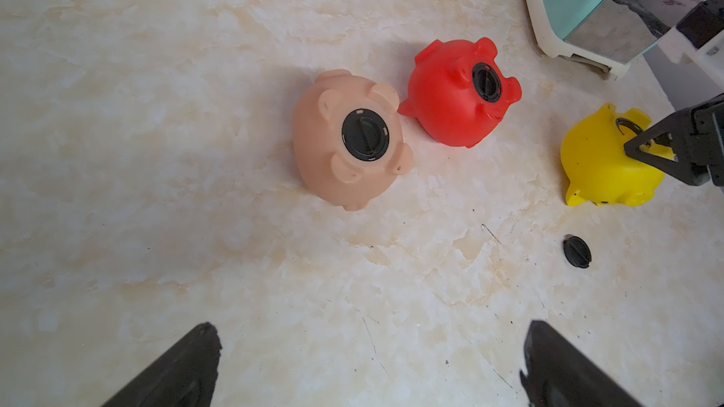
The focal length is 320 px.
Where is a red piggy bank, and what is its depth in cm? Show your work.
Pixel: (461, 91)
Edge pixels: (419, 53), (498, 123)
Apparent size = sqrt((498 - 419)^2 + (123 - 53)^2) = 106 px
True size ≈ 11.5 cm
Distance = focal length * true size / apparent size = 320 * 11.5 / 106 = 34.7 cm
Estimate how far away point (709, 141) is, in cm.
28.5
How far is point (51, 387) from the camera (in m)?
0.22
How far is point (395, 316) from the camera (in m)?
0.31
